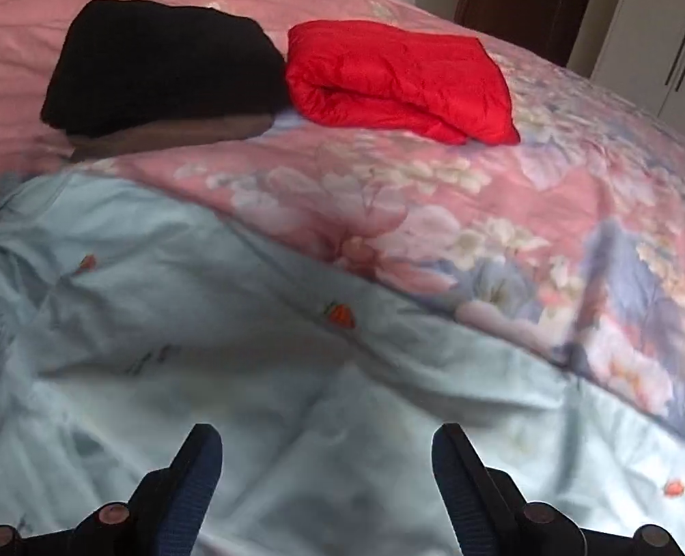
Q: Find the distance between pixel (346, 340) and the camera.
A. 20.0 cm
B. 12.5 cm
A: A
Q: What's the camera depth reading for pixel (509, 47)?
A. 100.4 cm
B. 37.1 cm
C. 165.0 cm
D. 61.1 cm
A: A
Q: I want to know how far pixel (529, 108) is from the camera.
A. 52.6 cm
B. 20.9 cm
C. 83.5 cm
D. 33.2 cm
A: A
